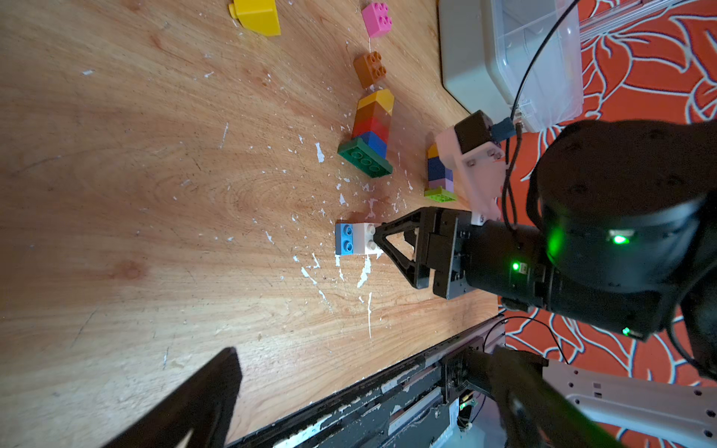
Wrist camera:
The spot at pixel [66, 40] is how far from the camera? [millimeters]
138 millimeters
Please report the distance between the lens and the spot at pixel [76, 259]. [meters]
0.135 meters
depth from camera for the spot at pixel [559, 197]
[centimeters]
12.7 centimeters
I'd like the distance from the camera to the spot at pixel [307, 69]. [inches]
10.2 inches
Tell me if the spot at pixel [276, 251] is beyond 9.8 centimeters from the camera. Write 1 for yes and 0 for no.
1
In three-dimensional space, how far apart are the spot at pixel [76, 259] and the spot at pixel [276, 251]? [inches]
4.6 inches
